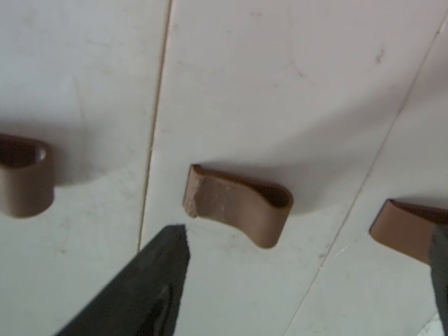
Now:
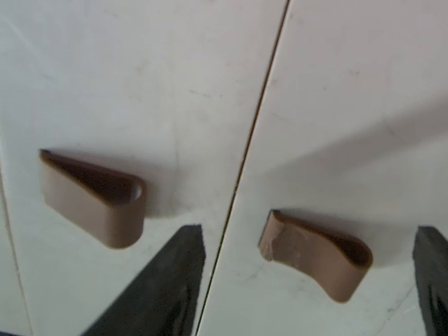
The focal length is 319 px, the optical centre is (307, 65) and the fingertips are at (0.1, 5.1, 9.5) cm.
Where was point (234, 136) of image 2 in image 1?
[141, 89]
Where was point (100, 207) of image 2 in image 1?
out of view
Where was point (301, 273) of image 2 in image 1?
[228, 226]
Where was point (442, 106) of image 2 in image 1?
[345, 49]
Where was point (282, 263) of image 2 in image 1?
[207, 218]
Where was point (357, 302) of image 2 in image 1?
[288, 251]
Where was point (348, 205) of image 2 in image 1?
[266, 152]
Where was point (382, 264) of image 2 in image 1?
[307, 210]
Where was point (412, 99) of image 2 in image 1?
[317, 44]
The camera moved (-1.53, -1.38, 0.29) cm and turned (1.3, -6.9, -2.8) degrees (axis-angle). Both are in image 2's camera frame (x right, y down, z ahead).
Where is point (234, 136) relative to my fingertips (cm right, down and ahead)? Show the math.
In image 1: (141, 89)
Lens distortion: small
Corrected for the turn = (141, 89) rotated by (-1.3, 6.9, 2.8) degrees = (186, 88)
Parallax in x = 186 - 234 = -48 px
Pixels from centre = 186 - 307 = -121 px
Depth = (focal length · move right - pixels from centre · move ahead) / parallax = (319 · (-1.53) - (-121) · 0.29) / (-48) = (-488.07 - (-35.09)) / (-48) = -452.98 / (-48) = 9.4 cm
Right of the camera = (x - centre x) · depth / focal length = (234 - 307) · 9.4 / 319 = -2.2 cm
Down from the camera = (y - centre y) · depth / focal length = (136 - 65) · 9.4 / 319 = 2.1 cm
Offset = (right, down, depth) - fingertips = (-2.2, 2.1, 9.4) - (0.1, 5.1, 9.5) = (-2.3, -3.0, -0.1) cm
Would closing now pinch that exact spot? no
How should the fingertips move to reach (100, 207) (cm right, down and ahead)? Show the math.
In image 1: out of view, so can't triangulate
Estimated depth ≈ 9.9 cm
Right of the camera ≈ -6.4 cm
Down from the camera ≈ 4.1 cm
Offset = (right, down, depth) - fingertips = (-6.4, 4.1, 9.9) - (0.1, 5.1, 9.5) = (-6.5, -1.0, 0.4) cm
Would closing now pinch that exact spot? no
